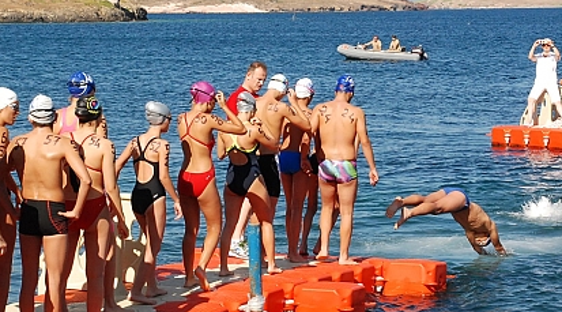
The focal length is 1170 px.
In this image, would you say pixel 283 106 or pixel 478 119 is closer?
pixel 283 106

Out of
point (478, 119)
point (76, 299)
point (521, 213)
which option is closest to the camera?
point (76, 299)

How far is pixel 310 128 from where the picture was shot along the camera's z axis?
13193 millimetres

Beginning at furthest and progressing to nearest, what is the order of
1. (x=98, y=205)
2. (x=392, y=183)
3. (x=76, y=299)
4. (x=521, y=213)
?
(x=392, y=183)
(x=521, y=213)
(x=76, y=299)
(x=98, y=205)

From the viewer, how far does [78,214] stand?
9.72 meters

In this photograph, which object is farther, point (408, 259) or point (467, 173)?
point (467, 173)

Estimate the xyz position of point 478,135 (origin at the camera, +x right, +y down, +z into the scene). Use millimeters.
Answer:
(5372, -558, 31596)

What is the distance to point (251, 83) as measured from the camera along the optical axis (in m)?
12.5

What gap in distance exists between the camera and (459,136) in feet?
103

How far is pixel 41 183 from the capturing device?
9684 millimetres

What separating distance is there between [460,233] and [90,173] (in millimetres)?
9249

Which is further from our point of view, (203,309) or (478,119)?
(478,119)

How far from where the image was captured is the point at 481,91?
46.8m

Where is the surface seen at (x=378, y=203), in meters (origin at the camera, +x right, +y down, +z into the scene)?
(1.82, 0.88, 21.55)

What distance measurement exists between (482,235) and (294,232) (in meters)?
3.22

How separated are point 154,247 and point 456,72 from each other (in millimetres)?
48557

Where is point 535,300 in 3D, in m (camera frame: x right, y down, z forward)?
(3.15, 1.79, 14.30)

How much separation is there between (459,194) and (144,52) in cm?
6364

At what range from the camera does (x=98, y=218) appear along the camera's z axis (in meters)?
10.3

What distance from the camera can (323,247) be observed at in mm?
14184

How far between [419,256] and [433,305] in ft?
9.65

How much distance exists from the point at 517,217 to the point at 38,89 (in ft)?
104

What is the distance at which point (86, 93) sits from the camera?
10.8 m
